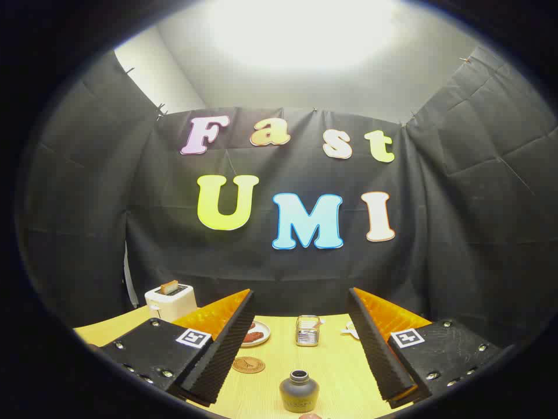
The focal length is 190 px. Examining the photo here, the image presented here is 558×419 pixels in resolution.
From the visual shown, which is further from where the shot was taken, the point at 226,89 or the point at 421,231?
the point at 226,89

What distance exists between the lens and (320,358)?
370 mm

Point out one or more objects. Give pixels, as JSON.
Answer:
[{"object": "light wooden desk", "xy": [333, 372]}]

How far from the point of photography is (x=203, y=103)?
2413 mm

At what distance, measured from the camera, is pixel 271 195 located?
0.953 metres

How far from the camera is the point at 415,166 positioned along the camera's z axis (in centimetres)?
92.4

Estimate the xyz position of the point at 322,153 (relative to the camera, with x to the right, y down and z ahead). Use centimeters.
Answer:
(24.0, -36.2, 101.4)

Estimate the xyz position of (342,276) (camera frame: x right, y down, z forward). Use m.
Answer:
(0.291, 0.364, 0.810)

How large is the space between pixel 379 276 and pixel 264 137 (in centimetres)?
109.4

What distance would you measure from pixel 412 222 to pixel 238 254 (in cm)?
94.3

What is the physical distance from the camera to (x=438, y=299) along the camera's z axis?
1.824ft

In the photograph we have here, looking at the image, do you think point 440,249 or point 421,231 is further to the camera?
point 421,231

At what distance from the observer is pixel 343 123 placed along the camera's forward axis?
1.093 m

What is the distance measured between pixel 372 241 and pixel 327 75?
2.124 m

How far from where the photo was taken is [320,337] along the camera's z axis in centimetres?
50.4

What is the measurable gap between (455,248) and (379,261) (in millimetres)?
399

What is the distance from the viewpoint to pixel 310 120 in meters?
1.098
